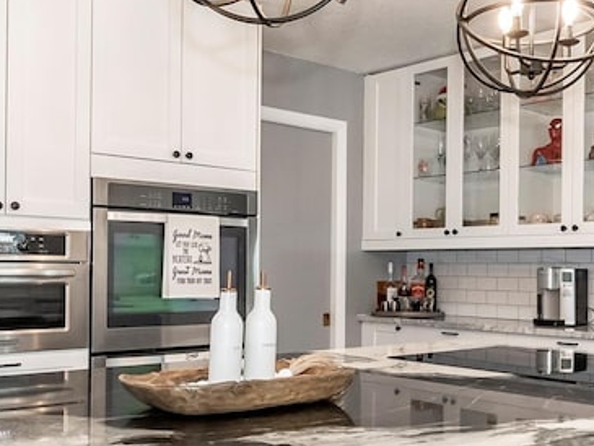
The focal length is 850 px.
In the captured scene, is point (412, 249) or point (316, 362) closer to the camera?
point (316, 362)

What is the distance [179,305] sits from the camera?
3598 millimetres

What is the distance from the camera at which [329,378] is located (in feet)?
5.24

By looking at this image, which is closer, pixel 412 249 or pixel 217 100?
pixel 217 100

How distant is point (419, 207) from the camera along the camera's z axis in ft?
16.4

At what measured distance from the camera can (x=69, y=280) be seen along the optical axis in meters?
3.28

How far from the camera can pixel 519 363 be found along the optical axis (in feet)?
7.30

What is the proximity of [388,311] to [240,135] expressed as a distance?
1.80 meters

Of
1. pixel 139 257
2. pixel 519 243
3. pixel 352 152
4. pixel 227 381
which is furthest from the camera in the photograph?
pixel 352 152

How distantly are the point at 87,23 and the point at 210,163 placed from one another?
2.50 feet

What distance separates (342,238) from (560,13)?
3211mm

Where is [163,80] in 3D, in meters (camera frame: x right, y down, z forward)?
(-0.55, -0.59, 3.56)

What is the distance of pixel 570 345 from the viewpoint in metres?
3.99

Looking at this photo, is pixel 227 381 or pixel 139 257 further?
pixel 139 257

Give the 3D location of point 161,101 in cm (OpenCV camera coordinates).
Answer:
(-55, -50, 356)

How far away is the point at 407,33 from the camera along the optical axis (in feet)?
14.4

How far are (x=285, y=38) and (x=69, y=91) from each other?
154 cm

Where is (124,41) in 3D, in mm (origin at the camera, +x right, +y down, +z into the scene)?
(-686, -727, 3456)

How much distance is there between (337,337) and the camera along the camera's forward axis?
16.7 feet

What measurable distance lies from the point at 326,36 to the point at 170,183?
4.59 ft

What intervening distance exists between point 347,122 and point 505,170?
1.16 metres

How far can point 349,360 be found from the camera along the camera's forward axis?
232 centimetres

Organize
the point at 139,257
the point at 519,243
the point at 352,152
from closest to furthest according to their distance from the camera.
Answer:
the point at 139,257 < the point at 519,243 < the point at 352,152
